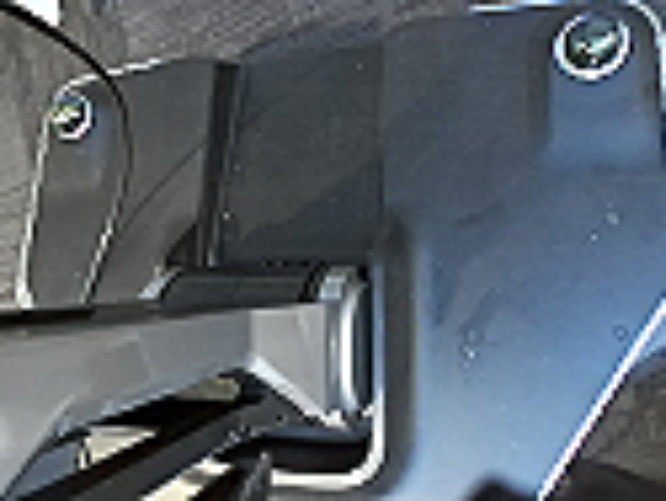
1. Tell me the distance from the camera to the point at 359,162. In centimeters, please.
approx. 45cm
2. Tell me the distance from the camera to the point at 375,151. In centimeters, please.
approx. 45cm
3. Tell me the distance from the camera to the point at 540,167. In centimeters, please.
approx. 37cm
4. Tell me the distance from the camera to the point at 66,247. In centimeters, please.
approx. 53cm
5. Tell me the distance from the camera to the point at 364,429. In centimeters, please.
approx. 36cm
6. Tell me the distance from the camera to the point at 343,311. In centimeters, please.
approx. 34cm
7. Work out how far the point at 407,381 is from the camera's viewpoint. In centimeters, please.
approx. 36cm
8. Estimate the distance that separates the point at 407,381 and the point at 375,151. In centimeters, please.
approx. 22cm
